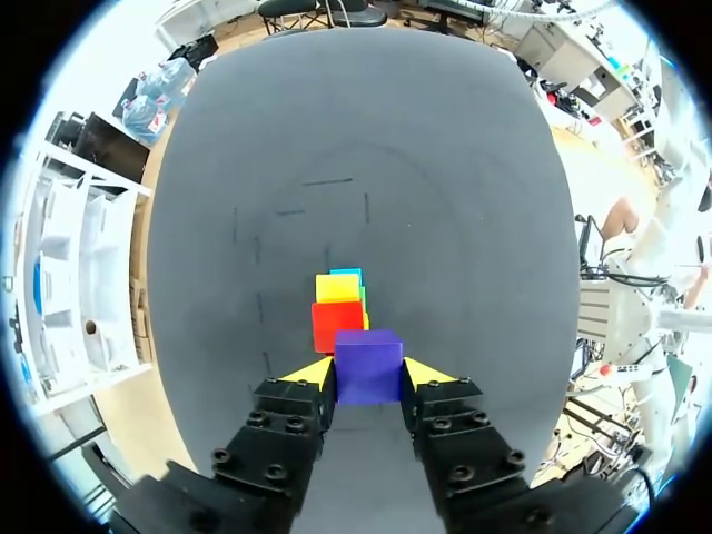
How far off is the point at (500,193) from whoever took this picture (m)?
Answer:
0.261 m
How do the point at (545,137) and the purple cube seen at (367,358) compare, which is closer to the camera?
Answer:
The purple cube seen at (367,358)
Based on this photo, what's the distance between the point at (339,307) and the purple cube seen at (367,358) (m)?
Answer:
0.044 m
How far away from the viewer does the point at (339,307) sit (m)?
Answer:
0.133 m
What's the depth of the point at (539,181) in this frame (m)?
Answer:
0.264 m
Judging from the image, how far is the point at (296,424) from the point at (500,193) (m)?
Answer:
0.321 m
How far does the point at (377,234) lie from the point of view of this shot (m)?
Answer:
0.255 m
